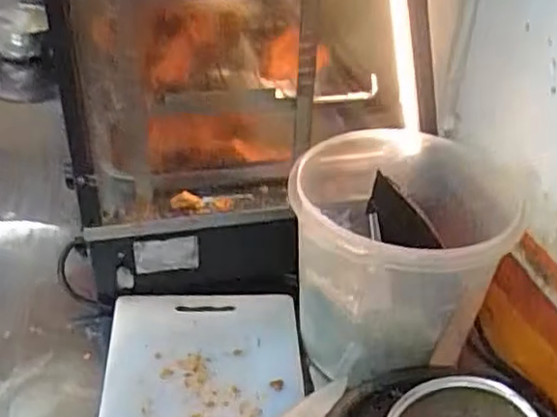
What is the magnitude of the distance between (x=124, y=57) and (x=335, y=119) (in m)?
0.296

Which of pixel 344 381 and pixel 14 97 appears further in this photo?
pixel 14 97

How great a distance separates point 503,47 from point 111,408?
0.801 metres

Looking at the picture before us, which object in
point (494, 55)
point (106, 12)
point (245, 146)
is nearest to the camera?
point (106, 12)

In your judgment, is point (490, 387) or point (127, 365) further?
point (127, 365)

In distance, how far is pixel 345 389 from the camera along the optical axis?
30.05 inches

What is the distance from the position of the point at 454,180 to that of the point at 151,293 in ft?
1.363

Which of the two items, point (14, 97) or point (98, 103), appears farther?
point (14, 97)

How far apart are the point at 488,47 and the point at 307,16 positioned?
302mm

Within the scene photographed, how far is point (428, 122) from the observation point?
1032 millimetres

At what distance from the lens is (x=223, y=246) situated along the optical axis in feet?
3.003

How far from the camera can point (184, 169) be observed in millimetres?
907

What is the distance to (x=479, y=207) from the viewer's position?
869 millimetres

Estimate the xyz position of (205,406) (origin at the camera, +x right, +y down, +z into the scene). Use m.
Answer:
(-0.084, 0.227, 0.779)

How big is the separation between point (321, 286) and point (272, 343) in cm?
13.6

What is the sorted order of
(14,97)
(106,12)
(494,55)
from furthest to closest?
(14,97), (494,55), (106,12)

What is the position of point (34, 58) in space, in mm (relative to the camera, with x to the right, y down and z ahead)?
(-506, -308, 1496)

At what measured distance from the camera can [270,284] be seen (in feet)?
3.012

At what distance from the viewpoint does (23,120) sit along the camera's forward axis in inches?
64.06

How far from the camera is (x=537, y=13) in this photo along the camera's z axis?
3.637 feet

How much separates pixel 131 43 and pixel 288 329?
403 mm

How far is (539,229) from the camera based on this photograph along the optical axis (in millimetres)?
810

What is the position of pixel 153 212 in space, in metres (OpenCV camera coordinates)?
(-0.159, 0.007, 0.891)
